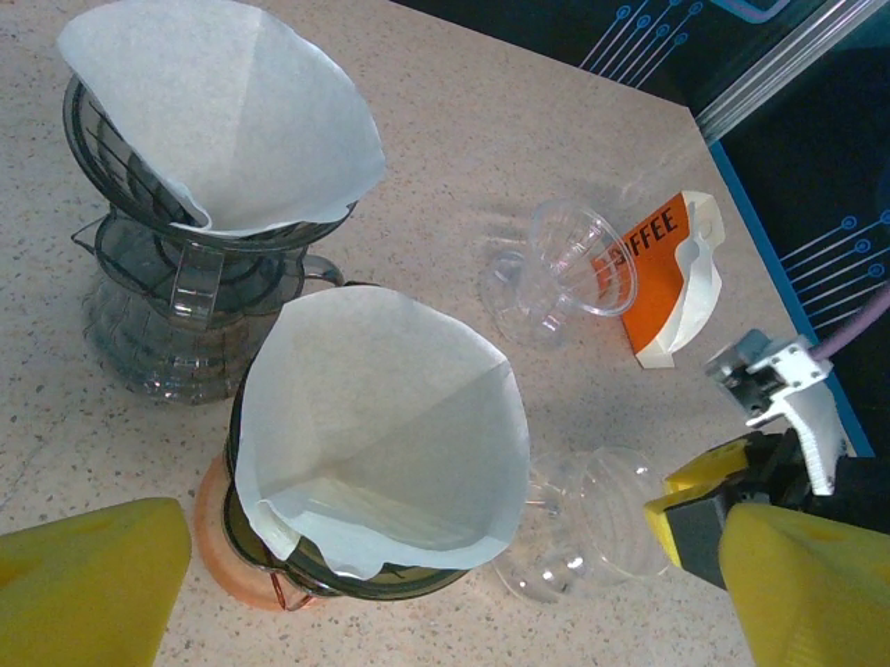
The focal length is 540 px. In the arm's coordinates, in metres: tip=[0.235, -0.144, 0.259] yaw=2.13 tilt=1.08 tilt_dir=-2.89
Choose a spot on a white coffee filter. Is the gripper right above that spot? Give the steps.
White coffee filter: pixel (390, 418)
Spot straight below the gripper: (332, 570)
Offset right in the picture ≈ 0.034 m
Offset up in the picture ≈ 0.066 m
Picture right, in the arm's axes = (cos(yaw), sin(yaw)) = (cos(2.13), sin(2.13)) = (-0.531, 0.848)
Picture up, in the arm's axes = (-sin(yaw), cos(yaw)) = (-0.848, -0.531)
Move = offset right × picture right + offset up × picture up = 0.034 × (-0.531, 0.848) + 0.066 × (-0.848, -0.531) = (-0.074, -0.006) m
Goal = tip + move = (0.235, -0.144) + (-0.074, -0.006) = (0.161, -0.150) m
Length of the move = √((-0.074)² + (-0.006)²) = 0.074 m
Lined up (within 0.02 m)? 0.074 ≥ 0.02, so no
